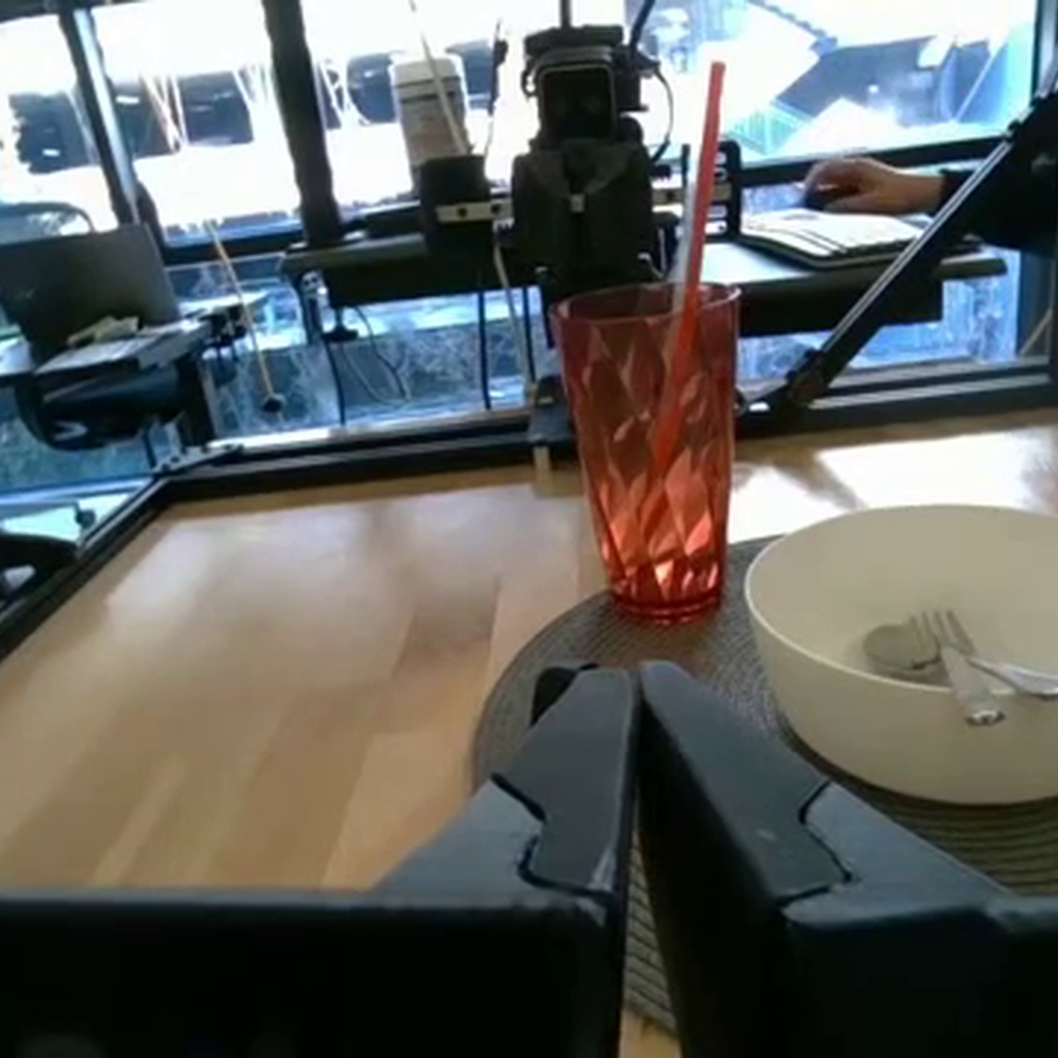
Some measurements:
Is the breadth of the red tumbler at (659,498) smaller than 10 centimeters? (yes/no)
yes

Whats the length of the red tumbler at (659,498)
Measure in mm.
Around 170 millimeters long.

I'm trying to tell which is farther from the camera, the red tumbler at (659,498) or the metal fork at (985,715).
It's the red tumbler.

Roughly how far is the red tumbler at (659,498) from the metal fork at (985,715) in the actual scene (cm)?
My estimate is 20.3 centimeters.

